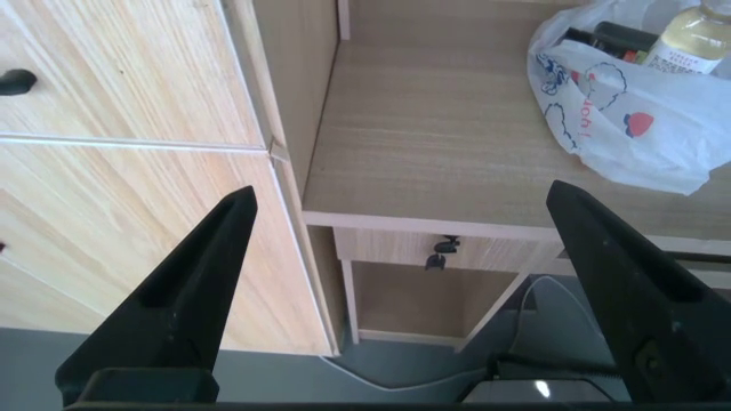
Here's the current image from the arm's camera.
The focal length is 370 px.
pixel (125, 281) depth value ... 58.2 centimeters
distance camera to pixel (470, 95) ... 52.2 centimeters
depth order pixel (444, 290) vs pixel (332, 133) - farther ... pixel (444, 290)
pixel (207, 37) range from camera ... 22.9 centimeters
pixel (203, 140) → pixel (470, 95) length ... 36.6 centimeters
